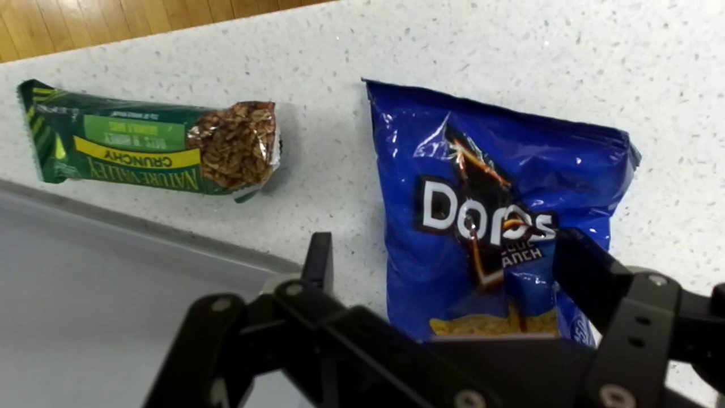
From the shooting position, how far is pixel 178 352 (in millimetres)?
88

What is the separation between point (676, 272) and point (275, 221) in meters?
0.215

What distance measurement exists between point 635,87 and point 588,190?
2.48 inches

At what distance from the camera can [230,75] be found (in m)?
0.207

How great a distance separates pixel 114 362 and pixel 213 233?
13.6 cm

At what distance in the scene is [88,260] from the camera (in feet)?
0.854

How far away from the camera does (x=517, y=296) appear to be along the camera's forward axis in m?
0.170

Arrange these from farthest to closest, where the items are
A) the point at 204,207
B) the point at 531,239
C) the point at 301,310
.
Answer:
the point at 204,207 → the point at 531,239 → the point at 301,310

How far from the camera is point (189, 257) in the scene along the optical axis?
0.230 meters

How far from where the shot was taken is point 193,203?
0.780 ft

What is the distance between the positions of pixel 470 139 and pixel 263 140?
10.0 cm

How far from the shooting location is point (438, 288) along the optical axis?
18.0 centimetres

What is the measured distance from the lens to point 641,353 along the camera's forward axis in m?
0.079

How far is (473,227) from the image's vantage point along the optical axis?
168 millimetres

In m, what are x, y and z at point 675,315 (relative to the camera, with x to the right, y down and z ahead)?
(0.070, 0.027, 0.094)

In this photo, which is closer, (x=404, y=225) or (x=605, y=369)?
(x=605, y=369)

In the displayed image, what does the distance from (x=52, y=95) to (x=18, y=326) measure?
18.2 centimetres

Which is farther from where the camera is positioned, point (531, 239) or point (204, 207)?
point (204, 207)

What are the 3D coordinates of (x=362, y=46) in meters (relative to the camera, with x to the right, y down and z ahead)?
(-0.002, -0.071, 0.193)

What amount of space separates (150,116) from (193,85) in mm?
27

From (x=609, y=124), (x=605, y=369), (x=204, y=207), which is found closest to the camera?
(x=605, y=369)

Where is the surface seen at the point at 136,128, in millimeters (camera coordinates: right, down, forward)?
(-111, -34, 200)

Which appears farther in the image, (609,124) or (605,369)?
(609,124)
